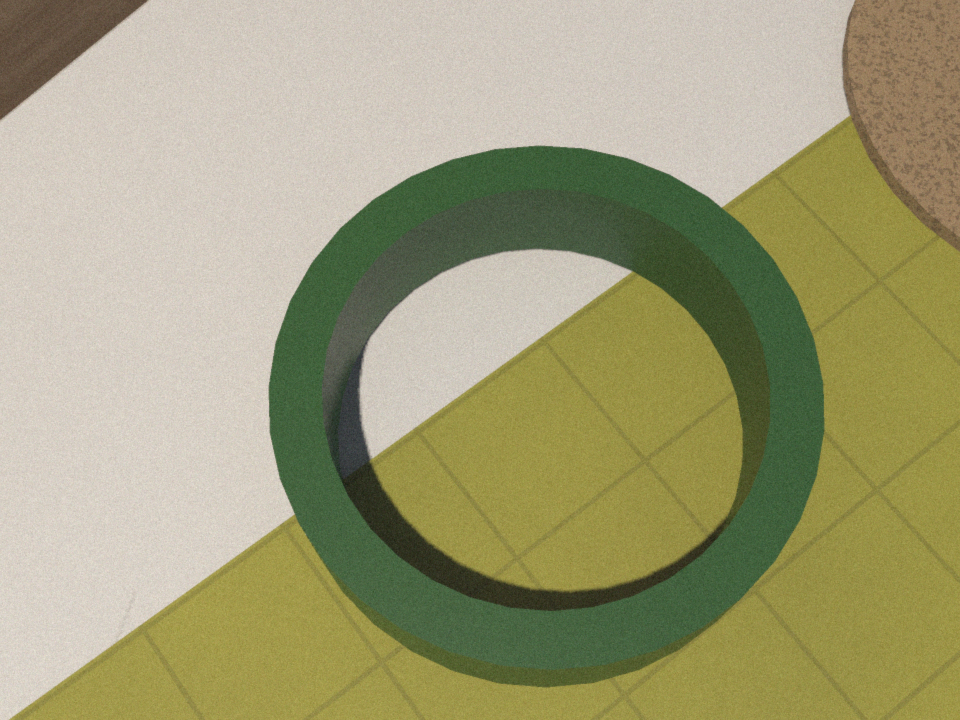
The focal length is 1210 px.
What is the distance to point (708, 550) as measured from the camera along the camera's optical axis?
7.70 inches

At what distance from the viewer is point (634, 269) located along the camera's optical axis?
0.785 feet

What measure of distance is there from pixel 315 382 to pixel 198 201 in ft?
0.206

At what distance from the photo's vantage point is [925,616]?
0.706 feet

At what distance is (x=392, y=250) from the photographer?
0.715 ft

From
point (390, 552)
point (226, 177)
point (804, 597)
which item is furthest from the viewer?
point (226, 177)

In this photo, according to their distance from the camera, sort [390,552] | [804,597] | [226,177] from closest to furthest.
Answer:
[390,552], [804,597], [226,177]

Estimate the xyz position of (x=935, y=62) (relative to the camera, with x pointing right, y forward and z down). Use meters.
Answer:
(0.095, 0.253, -0.062)

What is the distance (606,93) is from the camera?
0.257 meters

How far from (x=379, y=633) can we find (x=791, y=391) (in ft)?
0.273

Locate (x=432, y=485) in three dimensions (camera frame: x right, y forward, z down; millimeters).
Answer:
(-9, 225, 23)

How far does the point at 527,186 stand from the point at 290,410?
0.059m

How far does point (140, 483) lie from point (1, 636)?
36 millimetres

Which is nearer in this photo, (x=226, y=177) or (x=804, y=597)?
(x=804, y=597)

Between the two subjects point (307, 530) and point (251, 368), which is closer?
point (307, 530)

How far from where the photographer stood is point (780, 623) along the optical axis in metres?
0.215

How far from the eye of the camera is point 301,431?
8.01 inches

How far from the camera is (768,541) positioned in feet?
0.643

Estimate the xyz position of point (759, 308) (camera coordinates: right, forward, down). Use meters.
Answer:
(0.049, 0.211, -0.009)

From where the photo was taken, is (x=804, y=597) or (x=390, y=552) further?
(x=804, y=597)

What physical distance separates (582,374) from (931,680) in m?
0.082

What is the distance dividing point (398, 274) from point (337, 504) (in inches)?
1.97

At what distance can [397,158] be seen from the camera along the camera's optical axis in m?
0.252
